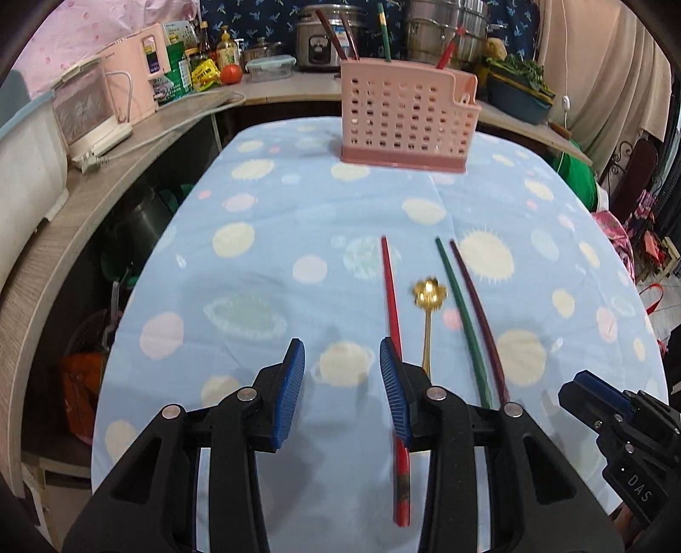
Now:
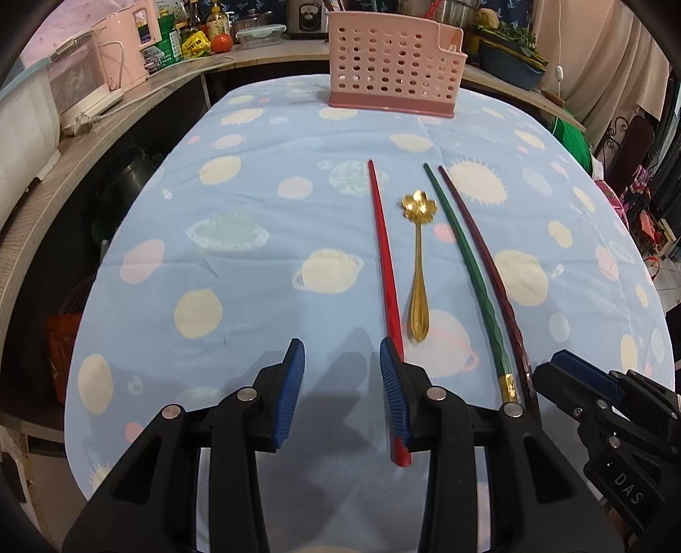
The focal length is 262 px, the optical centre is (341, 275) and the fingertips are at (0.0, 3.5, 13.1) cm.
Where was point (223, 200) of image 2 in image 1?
[238, 276]
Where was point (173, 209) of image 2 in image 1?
[189, 280]
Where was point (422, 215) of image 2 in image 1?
[433, 304]
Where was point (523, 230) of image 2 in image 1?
[528, 305]
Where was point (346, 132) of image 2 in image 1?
[359, 198]
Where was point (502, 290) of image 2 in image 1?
[500, 373]
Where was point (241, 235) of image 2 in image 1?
[259, 321]
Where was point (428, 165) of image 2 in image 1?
[440, 240]
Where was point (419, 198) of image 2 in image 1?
[431, 288]
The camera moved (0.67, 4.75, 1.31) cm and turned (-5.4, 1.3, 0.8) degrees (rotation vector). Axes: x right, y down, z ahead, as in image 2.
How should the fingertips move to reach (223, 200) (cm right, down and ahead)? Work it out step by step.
Match in image 1: (238, 276)
Lens distortion: too large to triangulate
Depth ≈ 20.2 cm
Right of the camera ≈ -10.1 cm
Down from the camera ≈ -6.5 cm
From the fingertips = (right, down, depth) − fingertips = (-10.1, -6.5, 20.2) − (0.0, 3.5, 13.1) = (-10.1, -10.0, 7.1) cm
Is that point where the fingertips would close? no
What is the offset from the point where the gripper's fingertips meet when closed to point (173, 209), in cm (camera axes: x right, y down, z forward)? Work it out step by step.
Match in image 1: (189, 280)
Lens distortion: too large to triangulate
Depth ≈ 19.8 cm
Right of the camera ≈ -15.3 cm
Down from the camera ≈ -6.1 cm
From the fingertips = (right, down, depth) − fingertips = (-15.3, -6.1, 19.8) − (0.0, 3.5, 13.1) = (-15.3, -9.6, 6.7) cm
Is that point where the fingertips would close? no
